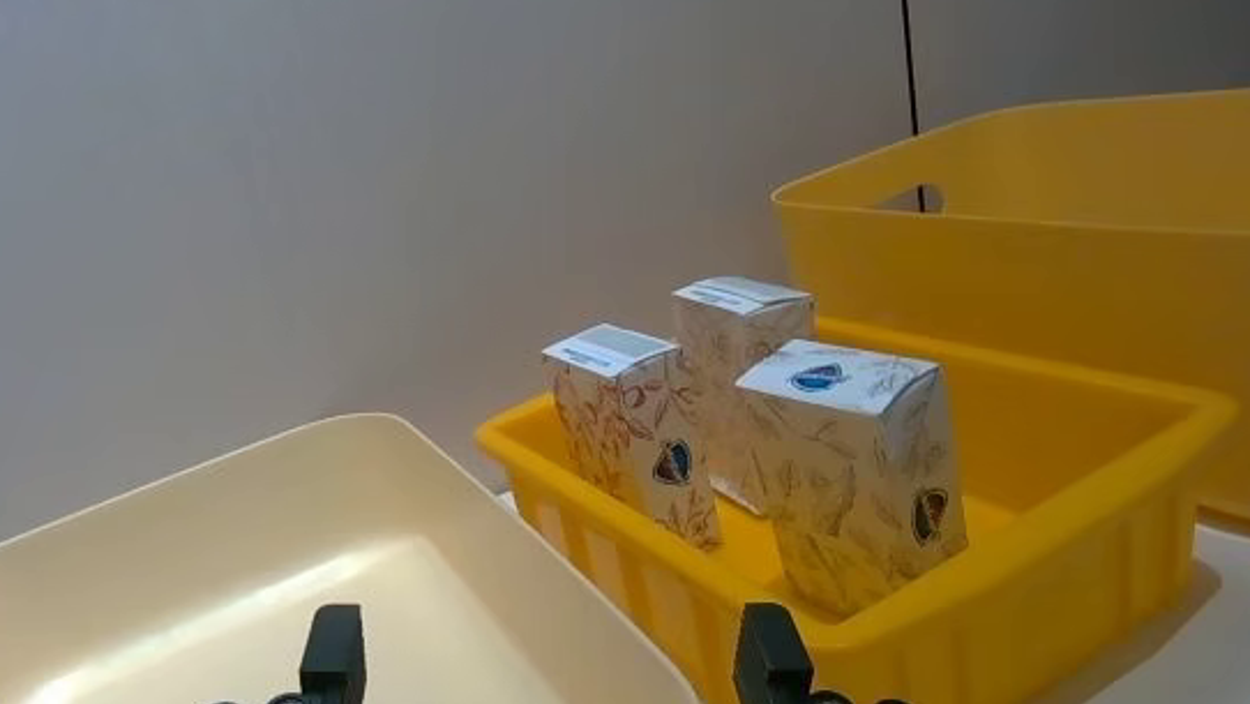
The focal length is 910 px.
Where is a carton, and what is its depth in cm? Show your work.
Location: (849, 425)
Opposite edges: (769, 485), (955, 455)
Size in the image = √((955 − 769)² + (485 − 455)²) = 188 px
True size ≈ 6.3 cm
Depth = focal length × true size / size in the image = 910 × 6.3 / 188 = 30.5 cm
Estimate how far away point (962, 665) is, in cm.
26.1
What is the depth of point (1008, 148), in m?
0.56
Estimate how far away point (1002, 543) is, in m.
0.25
